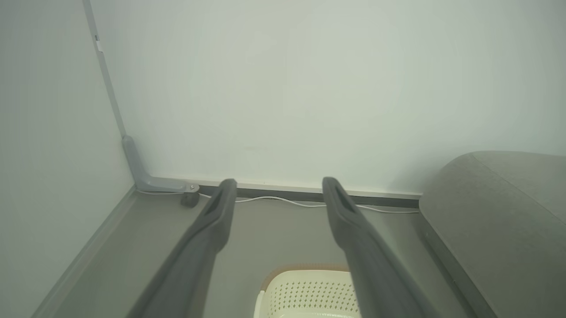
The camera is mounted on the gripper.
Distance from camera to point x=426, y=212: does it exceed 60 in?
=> No
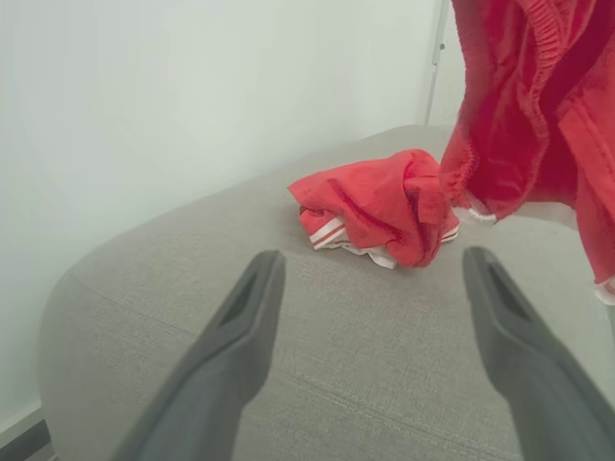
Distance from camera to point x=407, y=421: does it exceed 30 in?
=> No
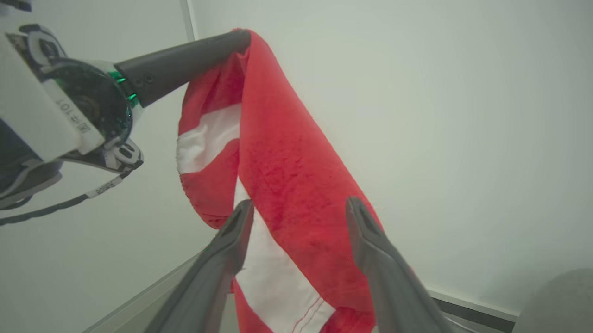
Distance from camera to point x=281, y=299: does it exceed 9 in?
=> No
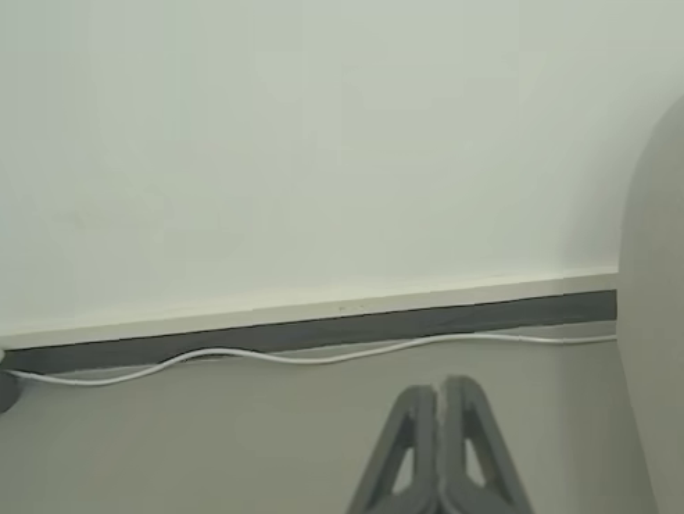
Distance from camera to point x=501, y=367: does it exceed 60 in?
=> No
